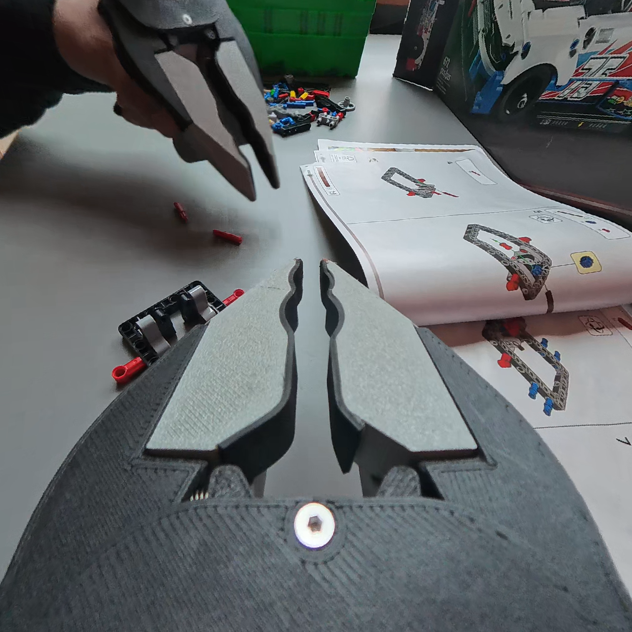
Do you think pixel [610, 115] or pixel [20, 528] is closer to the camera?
Weighing pixel [610, 115] against pixel [20, 528] for camera distance, the nearer is pixel [20, 528].
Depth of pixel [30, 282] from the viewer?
Pixel [30, 282] lies at roughly 21.8 centimeters from the camera.
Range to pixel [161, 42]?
The picture puts pixel [161, 42] at a depth of 19.3 centimeters.
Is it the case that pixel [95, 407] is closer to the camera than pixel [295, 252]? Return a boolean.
True
